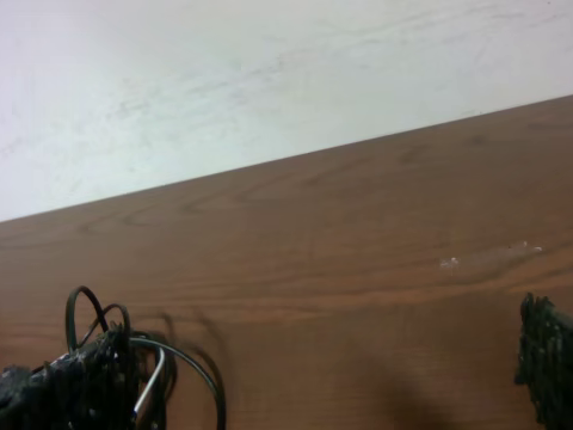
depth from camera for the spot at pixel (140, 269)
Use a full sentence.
From where the picture was taken, the spot at pixel (140, 269) is about 0.492 m away.

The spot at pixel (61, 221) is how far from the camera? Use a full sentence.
The photo places the spot at pixel (61, 221) at a depth of 0.716 m.

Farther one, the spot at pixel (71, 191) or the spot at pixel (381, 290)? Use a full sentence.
Comparing the spot at pixel (381, 290) and the spot at pixel (71, 191), the more distant object is the spot at pixel (71, 191).

